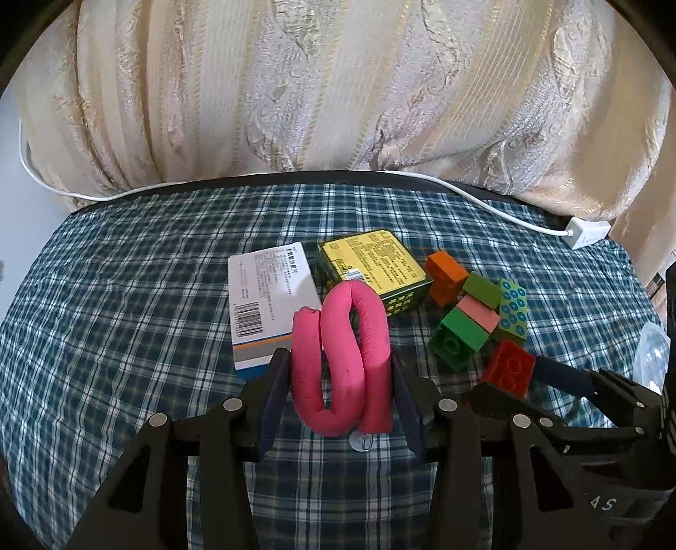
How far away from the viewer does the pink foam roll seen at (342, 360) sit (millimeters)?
Depth: 108 mm.
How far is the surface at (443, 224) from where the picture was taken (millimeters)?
Estimated at 280 mm.
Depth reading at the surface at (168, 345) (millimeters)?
166 mm or so.
